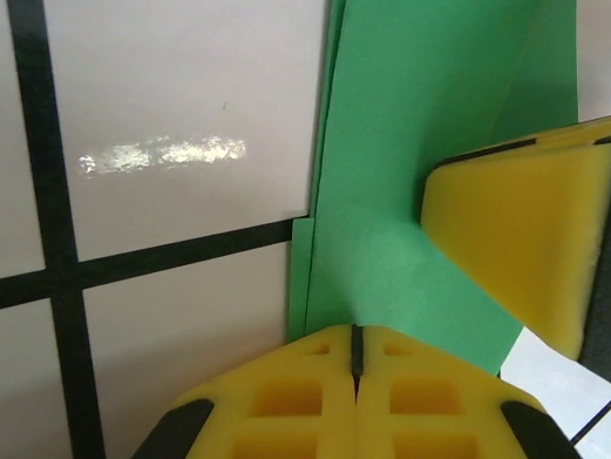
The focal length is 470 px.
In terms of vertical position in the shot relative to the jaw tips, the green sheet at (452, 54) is further up.
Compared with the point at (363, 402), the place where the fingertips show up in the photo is higher.
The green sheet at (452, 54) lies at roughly 106 millimetres from the camera.
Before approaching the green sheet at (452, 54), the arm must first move 22 millimetres to the right and 51 millimetres up.
